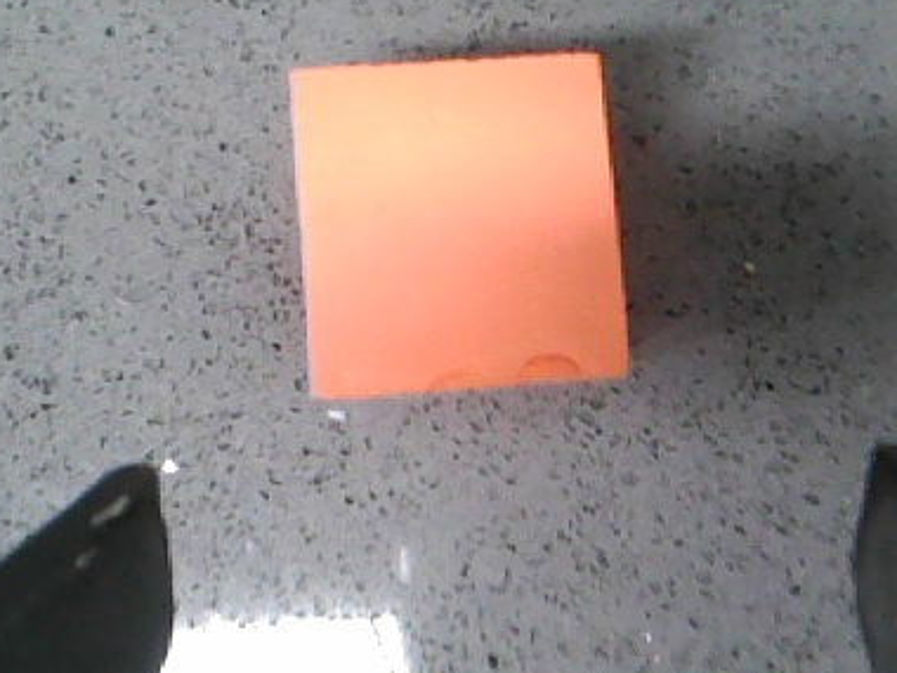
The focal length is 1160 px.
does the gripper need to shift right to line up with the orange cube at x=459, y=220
no

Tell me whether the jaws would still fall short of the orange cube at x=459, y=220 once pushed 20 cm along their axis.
no

